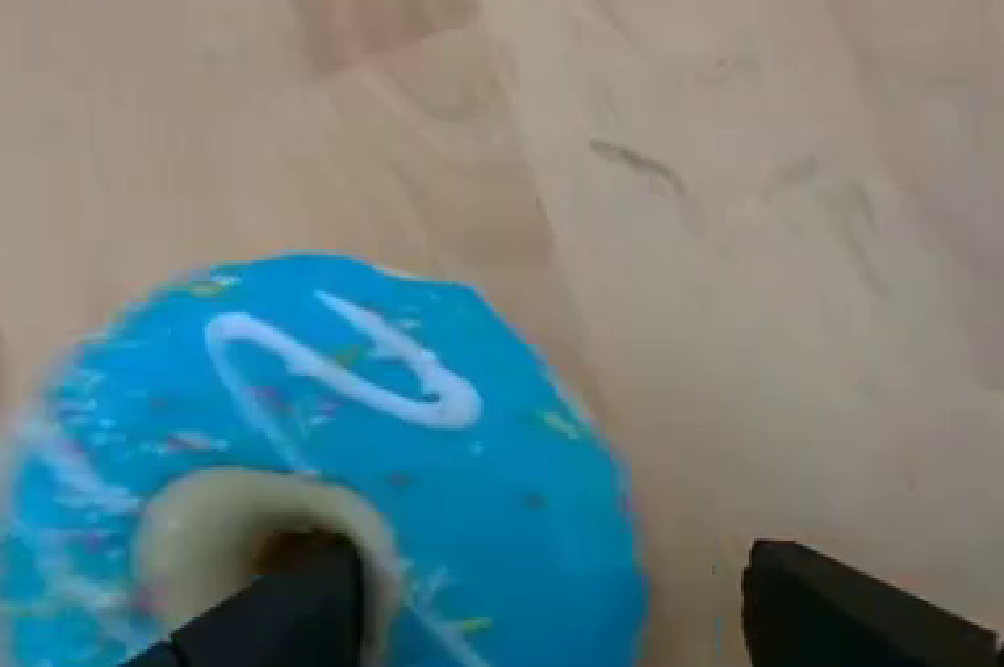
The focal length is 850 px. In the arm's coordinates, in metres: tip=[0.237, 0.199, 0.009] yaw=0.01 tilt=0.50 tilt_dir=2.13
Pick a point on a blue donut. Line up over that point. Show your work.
Blue donut: pixel (503, 537)
Spot straight below the gripper: (550, 564)
Error right in the picture ≈ -0.002 m
Error up in the picture ≈ 0.005 m
Picture right, in the arm's axes = (cos(yaw), sin(yaw)) = (cos(0.01), sin(0.01)) = (1.000, 0.010)
Picture up, in the arm's axes = (-sin(yaw), cos(yaw)) = (-0.010, 1.000)
Move = error right × picture right + error up × picture up = -0.002 × (1.000, 0.010) + 0.005 × (-0.010, 1.000) = (-0.002, 0.005) m
Target = tip + move = (0.237, 0.199) + (-0.002, 0.005) = (0.235, 0.204) m
Distance to move = √((-0.002)² + 0.005²) = 0.005 m
Lined up already (within 0.02 m)? 0.005 < 0.02, so yes
